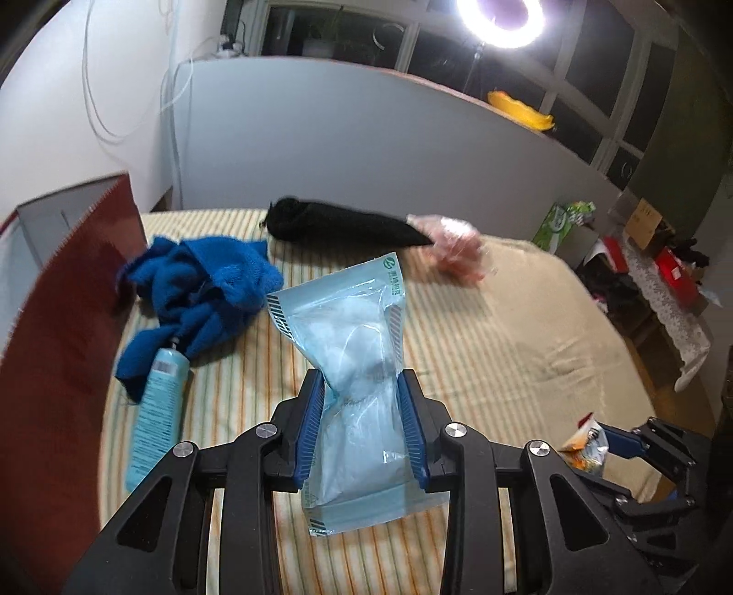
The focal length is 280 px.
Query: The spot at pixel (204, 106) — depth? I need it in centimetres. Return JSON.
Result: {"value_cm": 43.6}
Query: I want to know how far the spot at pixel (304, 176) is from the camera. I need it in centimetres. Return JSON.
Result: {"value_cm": 62.2}
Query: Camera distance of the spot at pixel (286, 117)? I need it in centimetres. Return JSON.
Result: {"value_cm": 50.3}
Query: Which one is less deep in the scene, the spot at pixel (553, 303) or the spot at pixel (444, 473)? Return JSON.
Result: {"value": "spot at pixel (444, 473)"}
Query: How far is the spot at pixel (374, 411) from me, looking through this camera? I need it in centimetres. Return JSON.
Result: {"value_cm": 11.1}
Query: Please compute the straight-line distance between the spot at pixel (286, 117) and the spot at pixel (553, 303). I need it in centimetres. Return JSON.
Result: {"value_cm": 62.0}
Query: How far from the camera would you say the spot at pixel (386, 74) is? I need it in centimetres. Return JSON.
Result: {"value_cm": 45.4}
